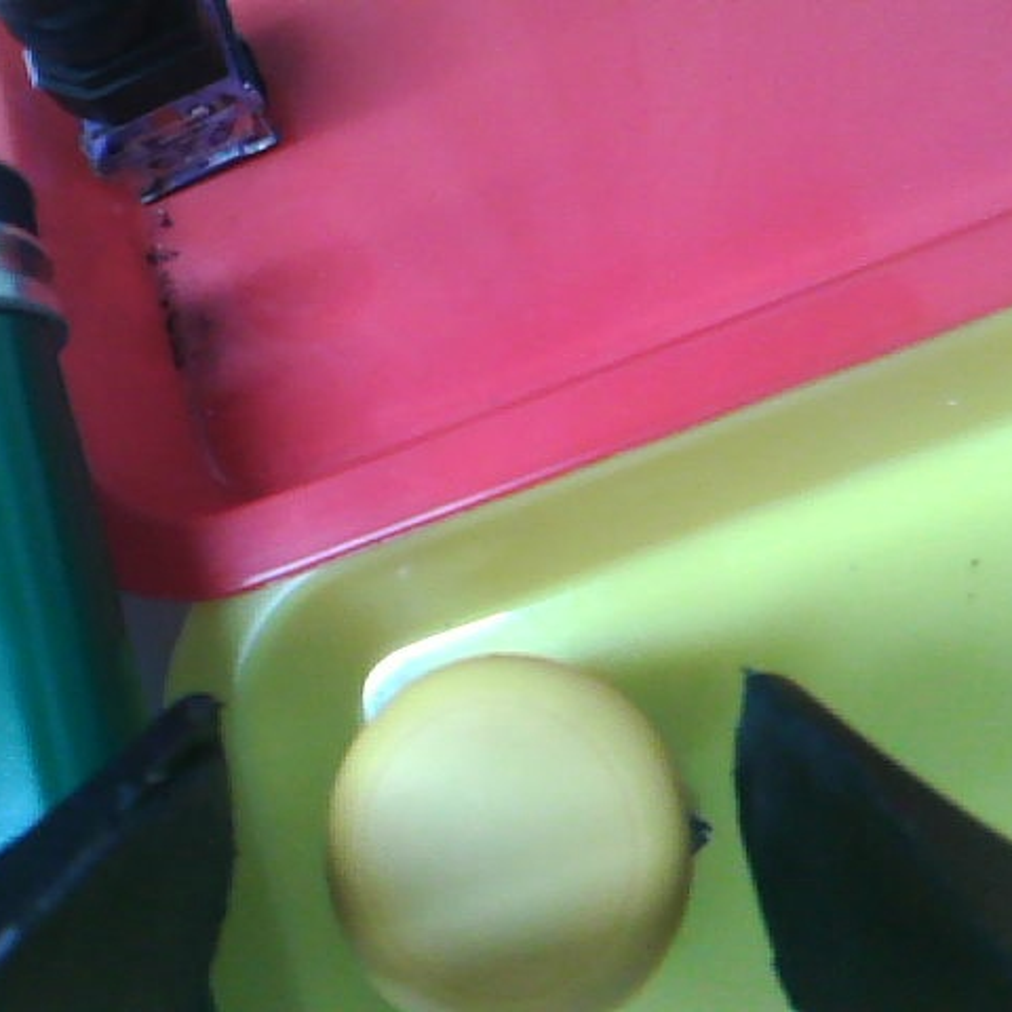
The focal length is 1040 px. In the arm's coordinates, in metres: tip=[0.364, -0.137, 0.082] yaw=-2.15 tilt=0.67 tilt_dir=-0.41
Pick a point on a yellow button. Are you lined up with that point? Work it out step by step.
Yellow button: pixel (513, 831)
Going straight down, the gripper lands at: (498, 766)
Error right in the picture ≈ 0.002 m
Error up in the picture ≈ -0.007 m
Picture right, in the arm's axes = (cos(yaw), sin(yaw)) = (cos(-2.15), sin(-2.15)) = (-0.547, -0.837)
Picture up, in the arm's axes = (-sin(yaw), cos(yaw)) = (0.837, -0.547)
Move = error right × picture right + error up × picture up = 0.002 × (-0.547, -0.837) + (-0.007) × (0.837, -0.547) = (-0.007, 0.002) m
New position = tip + move = (0.364, -0.137) + (-0.007, 0.002) = (0.357, -0.135) m
Length of the move = √((-0.007)² + 0.002²) = 0.007 m
Lined up (within 0.02 m)? 0.007 < 0.02, so yes
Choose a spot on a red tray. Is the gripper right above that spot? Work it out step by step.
Red tray: pixel (648, 235)
Going straight down, the gripper lands at: (498, 766)
Error right in the picture ≈ 0.024 m
Error up in the picture ≈ 0.103 m
Picture right, in the arm's axes = (cos(yaw), sin(yaw)) = (cos(-2.15), sin(-2.15)) = (-0.547, -0.837)
Picture up, in the arm's axes = (-sin(yaw), cos(yaw)) = (0.837, -0.547)
Move = error right × picture right + error up × picture up = 0.024 × (-0.547, -0.837) + 0.103 × (0.837, -0.547) = (0.073, -0.076) m
New position = tip + move = (0.364, -0.137) + (0.073, -0.076) = (0.437, -0.213) m
Length of the move = √(0.073² + (-0.076)²) = 0.105 m
Lined up (within 0.02 m)? 0.105 ≥ 0.02, so no
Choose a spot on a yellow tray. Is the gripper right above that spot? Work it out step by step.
Yellow tray: pixel (901, 633)
Going straight down, the gripper lands at: (498, 766)
Error right in the picture ≈ 0.062 m
Error up in the picture ≈ 0.022 m
Picture right, in the arm's axes = (cos(yaw), sin(yaw)) = (cos(-2.15), sin(-2.15)) = (-0.547, -0.837)
Picture up, in the arm's axes = (-sin(yaw), cos(yaw)) = (0.837, -0.547)
Move = error right × picture right + error up × picture up = 0.062 × (-0.547, -0.837) + 0.022 × (0.837, -0.547) = (-0.015, -0.064) m
New position = tip + move = (0.364, -0.137) + (-0.015, -0.064) = (0.349, -0.201) m
Length of the move = √((-0.015)² + (-0.064)²) = 0.066 m
Lined up (within 0.02 m)? 0.066 ≥ 0.02, so no
